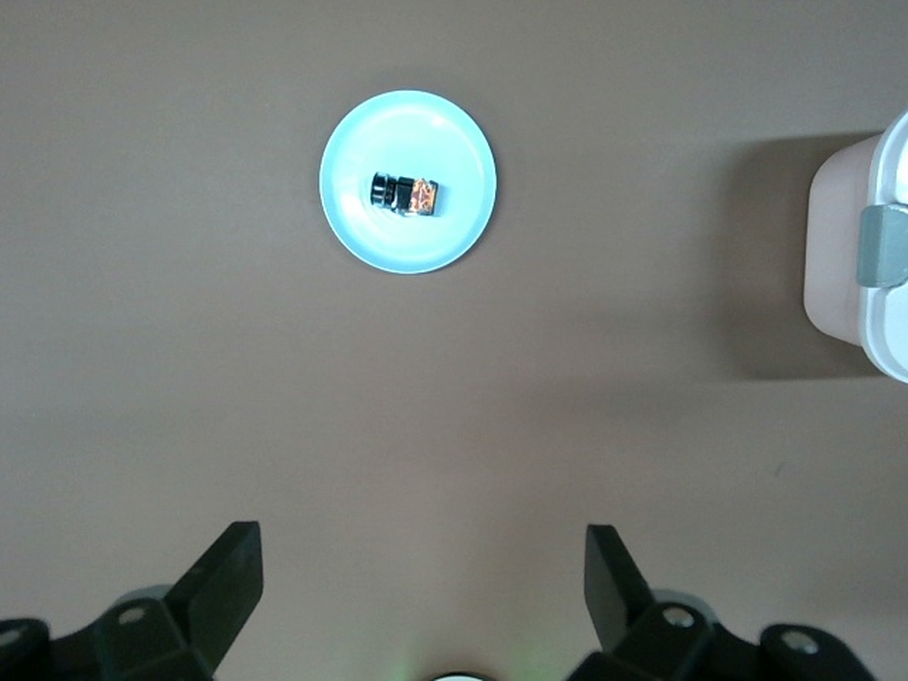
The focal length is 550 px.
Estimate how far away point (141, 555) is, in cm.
68.6
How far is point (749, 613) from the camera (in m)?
0.66
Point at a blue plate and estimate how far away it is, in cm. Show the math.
Position in the image: (405, 134)
Endpoints: (407, 91), (407, 273)
Size in pixels = 273 - 91 = 182 px
True size ≈ 18.5 cm
Distance from the camera = focal length * true size / size in pixels = 550 * 18.5 / 182 = 55.9 cm
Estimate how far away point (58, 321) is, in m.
0.64
